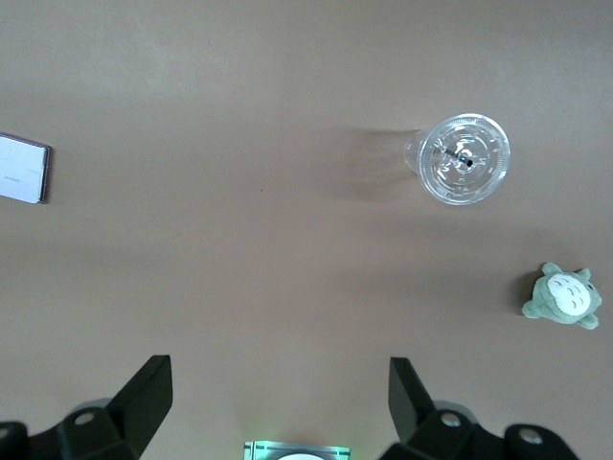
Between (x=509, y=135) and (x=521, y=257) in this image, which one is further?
(x=521, y=257)

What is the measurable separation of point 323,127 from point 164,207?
263mm

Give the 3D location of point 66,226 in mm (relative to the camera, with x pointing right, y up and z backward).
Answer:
(-369, 7, -559)

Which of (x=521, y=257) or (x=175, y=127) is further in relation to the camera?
(x=521, y=257)

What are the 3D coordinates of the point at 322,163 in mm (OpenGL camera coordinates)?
(19, 99, -540)

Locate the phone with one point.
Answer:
[23,169]

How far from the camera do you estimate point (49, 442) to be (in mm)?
102

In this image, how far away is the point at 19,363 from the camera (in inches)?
24.42

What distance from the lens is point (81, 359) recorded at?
0.620 metres

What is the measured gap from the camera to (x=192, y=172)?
541 mm

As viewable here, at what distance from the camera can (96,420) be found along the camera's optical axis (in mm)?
106

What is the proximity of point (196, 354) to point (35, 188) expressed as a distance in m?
0.349

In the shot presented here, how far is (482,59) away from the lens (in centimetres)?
50.6

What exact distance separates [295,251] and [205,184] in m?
0.168

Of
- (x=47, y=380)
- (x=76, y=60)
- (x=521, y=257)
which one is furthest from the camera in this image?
(x=47, y=380)

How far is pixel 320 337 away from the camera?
2.014 ft

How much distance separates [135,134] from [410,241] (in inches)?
17.11

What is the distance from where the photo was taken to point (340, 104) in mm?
519
